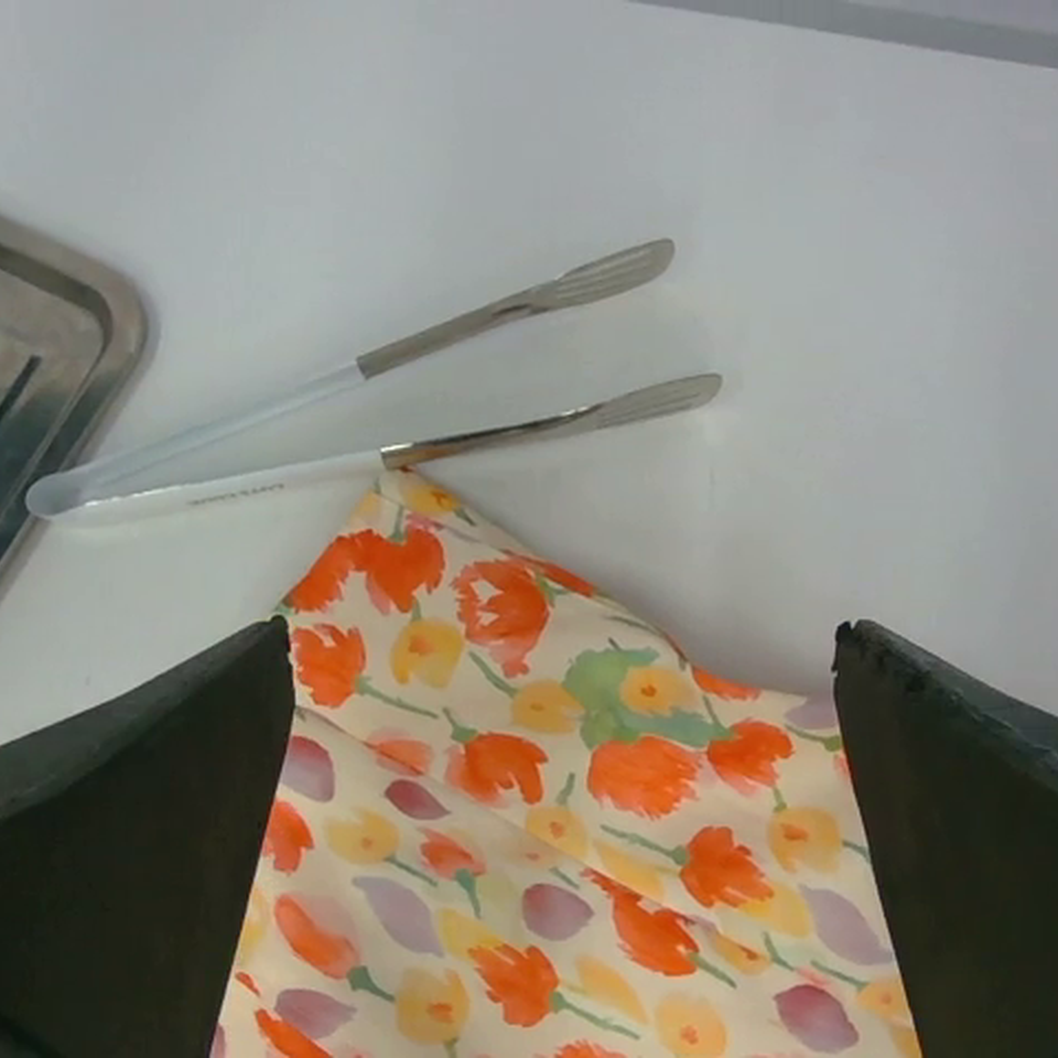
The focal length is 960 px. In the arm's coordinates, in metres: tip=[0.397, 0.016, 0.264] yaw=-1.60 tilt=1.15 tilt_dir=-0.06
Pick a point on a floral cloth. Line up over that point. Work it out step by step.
Floral cloth: pixel (565, 880)
Where the gripper would land: (532, 726)
Gap right in the image ≈ 0.014 m
Gap up in the image ≈ -0.057 m
Image right, in the arm's axes = (cos(yaw), sin(yaw)) = (cos(-1.60), sin(-1.60)) = (-0.029, -1.000)
Image up, in the arm's axes = (-sin(yaw), cos(yaw)) = (1.000, -0.029)
Move = gap right × image right + gap up × image up = 0.014 × (-0.029, -1.000) + (-0.057) × (1.000, -0.029) = (-0.057, -0.012) m
Goal = tip + move = (0.397, 0.016) + (-0.057, -0.012) = (0.340, 0.004) m
Distance to move = √((-0.057)² + (-0.012)²) = 0.058 m
Lined up before the move (within 0.02 m)? 0.058 ≥ 0.02, so no
